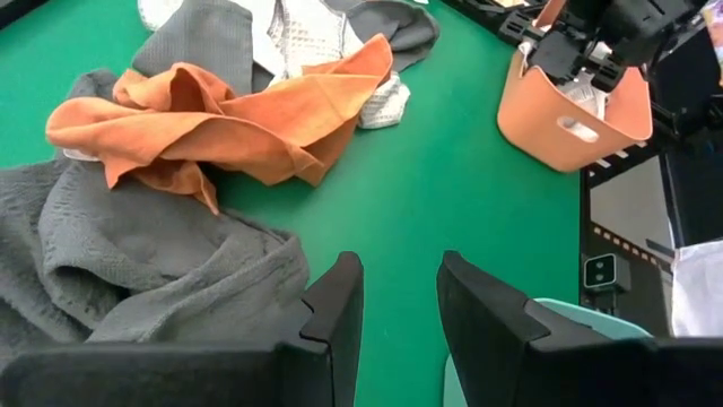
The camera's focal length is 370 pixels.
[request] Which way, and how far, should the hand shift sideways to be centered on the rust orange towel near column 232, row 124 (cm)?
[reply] 11.1cm left
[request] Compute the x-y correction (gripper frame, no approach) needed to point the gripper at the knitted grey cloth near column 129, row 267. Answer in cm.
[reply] 16.6cm left; 6.4cm down
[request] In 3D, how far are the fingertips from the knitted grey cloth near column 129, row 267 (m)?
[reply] 0.212m
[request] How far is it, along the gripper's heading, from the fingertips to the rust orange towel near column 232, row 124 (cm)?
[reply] 18.3cm
